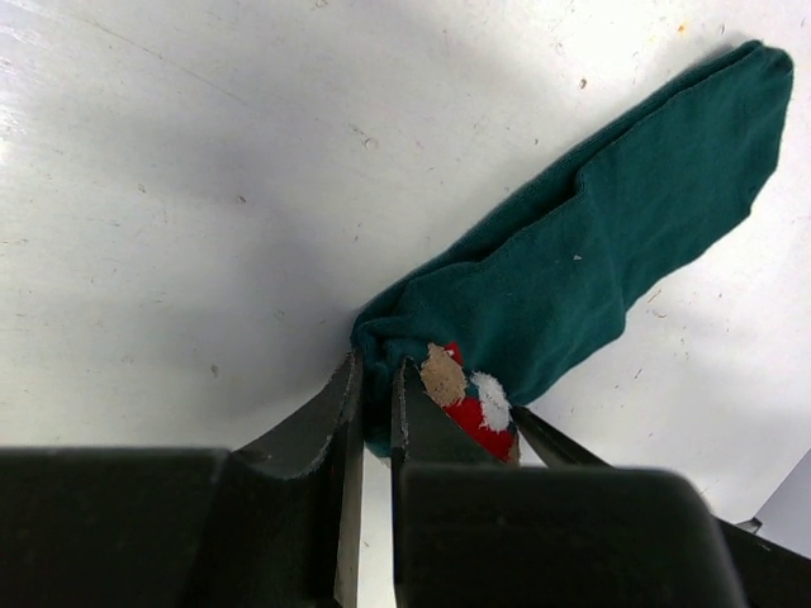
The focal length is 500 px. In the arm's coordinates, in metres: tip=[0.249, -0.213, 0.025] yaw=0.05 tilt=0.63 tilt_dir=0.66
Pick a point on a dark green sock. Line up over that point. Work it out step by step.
Dark green sock: at (534, 290)
Where the gripper would land: (369, 350)
Gap right in the picture ≈ 0.062 m
Gap up in the picture ≈ 0.007 m
Picture right, in the arm's axes = (cos(yaw), sin(yaw)) = (cos(0.05), sin(0.05)) = (0.999, 0.050)
Picture up, in the arm's axes = (-sin(yaw), cos(yaw)) = (-0.050, 0.999)
Move = gap right × picture right + gap up × picture up = 0.062 × (0.999, 0.050) + 0.007 × (-0.050, 0.999) = (0.062, 0.010) m
Target = tip + move = (0.249, -0.213) + (0.062, 0.010) = (0.311, -0.203) m
Length of the move = √(0.062² + 0.010²) = 0.063 m
Already lined up (within 0.02 m)? 0.063 ≥ 0.02, so no
